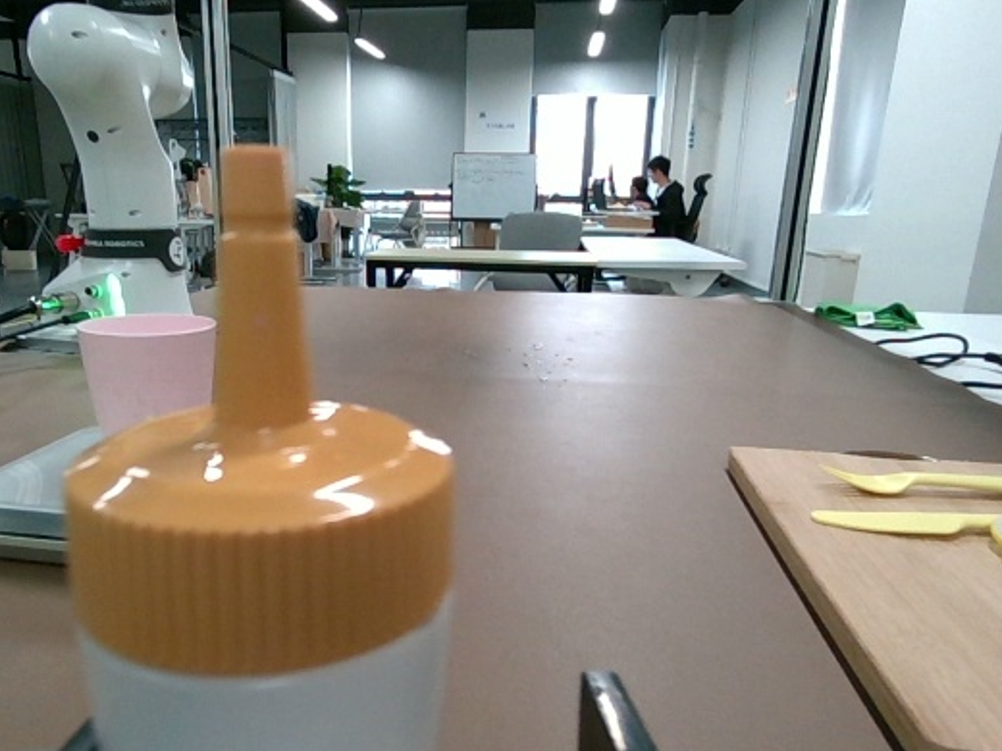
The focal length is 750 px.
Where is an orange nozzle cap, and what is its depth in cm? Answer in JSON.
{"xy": [257, 511], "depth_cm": 8.2}
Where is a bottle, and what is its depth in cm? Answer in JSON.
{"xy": [264, 561], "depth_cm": 8.1}
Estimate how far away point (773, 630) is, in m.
0.35
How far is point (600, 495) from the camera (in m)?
0.51
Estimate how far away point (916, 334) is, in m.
1.18
